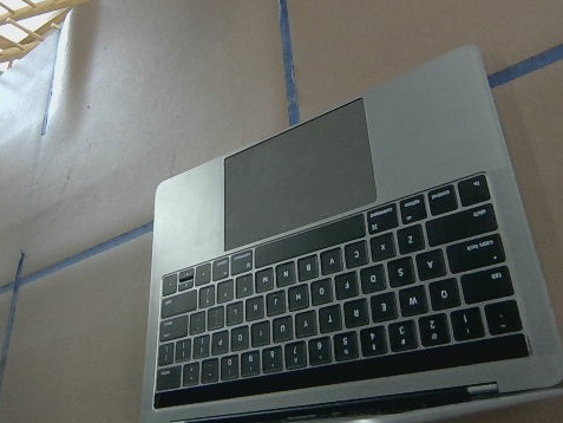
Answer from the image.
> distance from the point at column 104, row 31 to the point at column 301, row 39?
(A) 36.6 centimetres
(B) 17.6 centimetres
A
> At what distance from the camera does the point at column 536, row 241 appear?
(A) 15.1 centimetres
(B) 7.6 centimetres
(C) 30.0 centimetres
C
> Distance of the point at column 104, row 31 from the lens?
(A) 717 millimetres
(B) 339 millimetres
A
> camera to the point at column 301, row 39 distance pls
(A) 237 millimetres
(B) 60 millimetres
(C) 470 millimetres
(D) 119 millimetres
C
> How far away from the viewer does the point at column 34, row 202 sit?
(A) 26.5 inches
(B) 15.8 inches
A
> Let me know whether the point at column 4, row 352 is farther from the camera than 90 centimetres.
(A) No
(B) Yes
A
